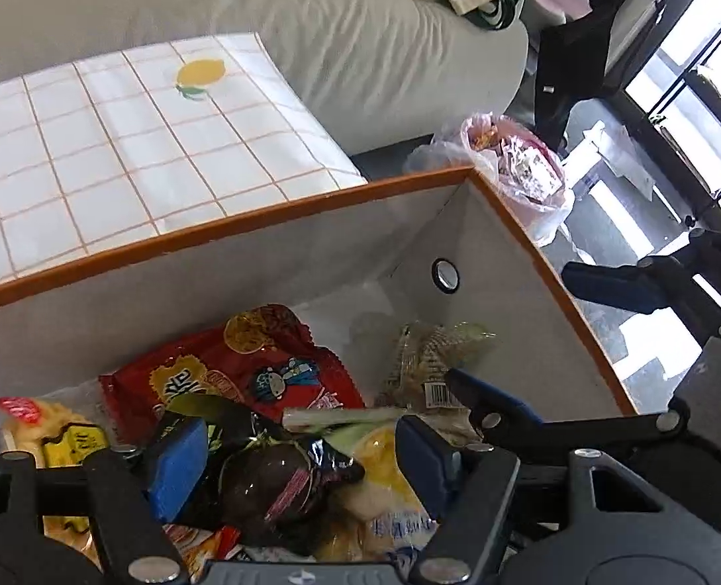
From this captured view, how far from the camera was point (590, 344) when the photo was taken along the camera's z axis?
23.3cm

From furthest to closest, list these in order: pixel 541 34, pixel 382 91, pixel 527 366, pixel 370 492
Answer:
1. pixel 541 34
2. pixel 382 91
3. pixel 527 366
4. pixel 370 492

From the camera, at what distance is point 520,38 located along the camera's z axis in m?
0.823

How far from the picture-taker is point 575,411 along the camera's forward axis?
0.820 ft

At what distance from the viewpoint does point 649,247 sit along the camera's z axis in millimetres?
1638

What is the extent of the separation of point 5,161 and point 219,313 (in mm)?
216

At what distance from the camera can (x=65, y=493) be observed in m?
0.077

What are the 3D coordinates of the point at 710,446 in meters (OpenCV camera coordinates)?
(0.094, 0.039, 0.102)

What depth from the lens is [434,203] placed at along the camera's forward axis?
27.5 cm

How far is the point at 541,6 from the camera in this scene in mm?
908

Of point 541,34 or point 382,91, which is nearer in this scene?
point 382,91

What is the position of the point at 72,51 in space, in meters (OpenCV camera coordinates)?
(-0.262, -0.233, 0.366)

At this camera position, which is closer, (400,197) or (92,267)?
(92,267)

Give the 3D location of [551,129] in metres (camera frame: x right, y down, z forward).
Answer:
(0.491, -0.411, 1.141)

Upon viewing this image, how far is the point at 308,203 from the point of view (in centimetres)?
20.5

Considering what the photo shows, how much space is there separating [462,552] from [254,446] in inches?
6.27

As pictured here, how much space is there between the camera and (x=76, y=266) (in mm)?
152

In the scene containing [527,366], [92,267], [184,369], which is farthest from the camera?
[527,366]

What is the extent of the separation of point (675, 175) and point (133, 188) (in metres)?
1.912

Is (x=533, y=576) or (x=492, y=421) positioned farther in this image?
(x=492, y=421)

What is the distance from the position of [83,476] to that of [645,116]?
2.049m

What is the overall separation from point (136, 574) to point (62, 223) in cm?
28.8

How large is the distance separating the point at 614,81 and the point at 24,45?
47.83 inches
